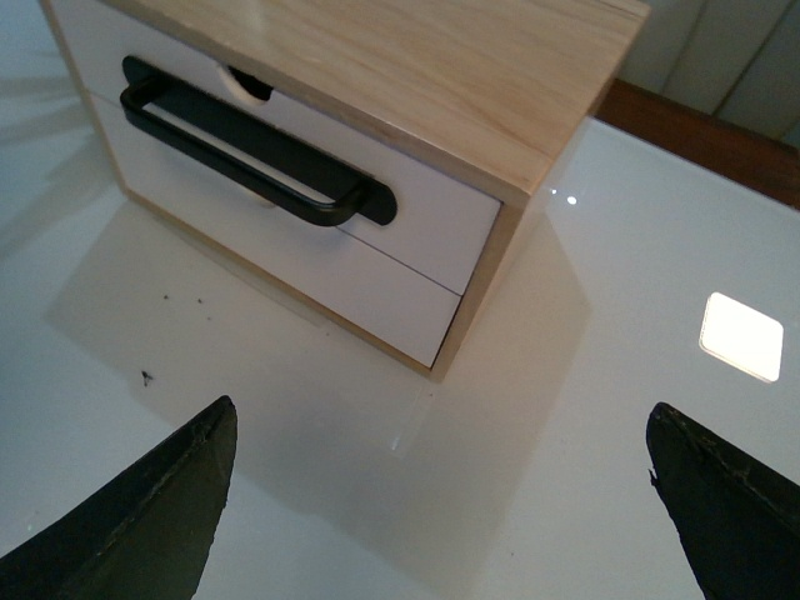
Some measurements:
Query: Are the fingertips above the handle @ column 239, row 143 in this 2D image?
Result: No
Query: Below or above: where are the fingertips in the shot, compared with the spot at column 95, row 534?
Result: Above
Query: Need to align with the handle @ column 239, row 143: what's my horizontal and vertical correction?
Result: Left by 4.2 in; up by 0.2 in
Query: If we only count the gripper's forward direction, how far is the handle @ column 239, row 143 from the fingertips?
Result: 9.3 in
